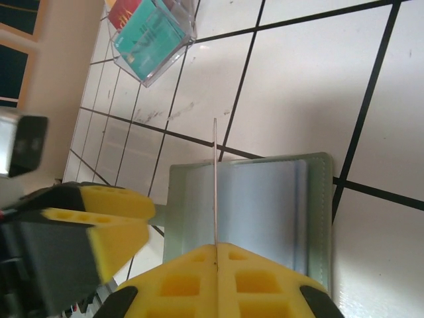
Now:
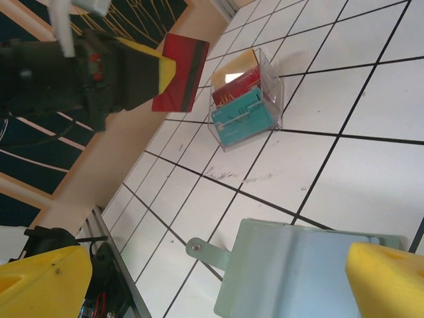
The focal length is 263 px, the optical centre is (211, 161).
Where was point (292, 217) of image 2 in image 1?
[219, 151]
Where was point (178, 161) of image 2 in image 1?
[109, 112]
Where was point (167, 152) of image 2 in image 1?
[99, 102]
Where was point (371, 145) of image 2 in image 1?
[293, 31]
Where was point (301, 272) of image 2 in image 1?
[232, 217]
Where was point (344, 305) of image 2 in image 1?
[277, 249]
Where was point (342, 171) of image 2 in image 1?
[263, 78]
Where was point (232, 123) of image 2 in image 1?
[140, 49]
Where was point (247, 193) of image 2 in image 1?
[174, 133]
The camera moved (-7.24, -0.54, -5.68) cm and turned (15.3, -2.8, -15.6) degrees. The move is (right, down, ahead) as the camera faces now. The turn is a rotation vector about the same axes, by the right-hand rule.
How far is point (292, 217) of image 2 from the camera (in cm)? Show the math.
Same point in image 1: (219, 151)
Lens distortion: small
Without the rotation = (219, 151) rotated by (-15.3, 2.8, 15.6) degrees = (225, 226)
Disparity in x = 225 - 292 = -67 px
Pixels from centre = 225 - 211 = 14 px
Depth = (focal length * move right - pixels from centre * move ahead) / disparity = (263 * (-7.24) - 14 * (-5.68)) / (-67) = (-1904.12 - (-79.52)) / (-67) = -1824.6 / (-67) = 27.2 cm
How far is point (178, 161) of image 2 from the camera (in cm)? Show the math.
Same point in image 1: (109, 112)
Lens distortion: small
Without the rotation = (109, 112) rotated by (-15.3, 2.8, 15.6) degrees = (133, 159)
Disparity in x = 133 - 178 = -45 px
Pixels from centre = 133 - 211 = -78 px
Depth = (focal length * move right - pixels from centre * move ahead) / disparity = (263 * (-7.24) - (-78) * (-5.68)) / (-45) = (-1904.12 - 443.04) / (-45) = -2347.16 / (-45) = 52.2 cm
